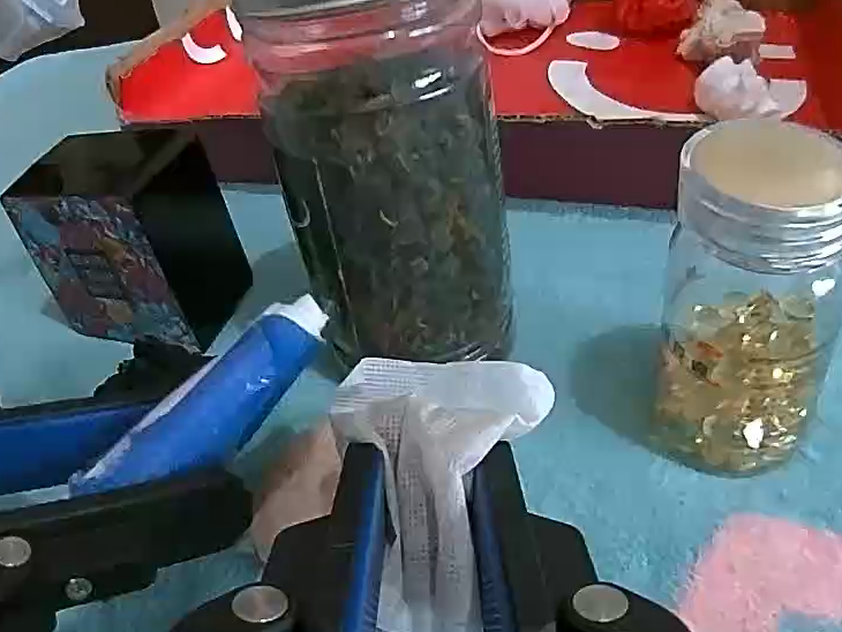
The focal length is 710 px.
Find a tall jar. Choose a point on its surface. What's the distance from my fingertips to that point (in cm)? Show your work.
Where the fingertips would meet: pixel (427, 480), depth ≈ 12.9 cm
Tall jar: pixel (389, 149), depth ≈ 15.4 cm
Ahead = object depth − fingertip depth = 15.4 − 12.9 = 2.5 cm
Right of the fingertips ≈ -0.8 cm
Down from the fingertips ≈ -6.6 cm
Straight-line distance = √(ahead² + right² + down²) = √(2.5² + (-0.8)² + (-6.6)²) = 7.1 cm
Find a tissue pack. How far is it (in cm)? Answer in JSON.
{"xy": [227, 391], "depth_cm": 12.9}
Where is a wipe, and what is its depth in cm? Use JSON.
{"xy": [429, 460], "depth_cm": 11.4}
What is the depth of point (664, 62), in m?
0.355
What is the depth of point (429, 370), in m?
0.133
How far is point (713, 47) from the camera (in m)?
0.322
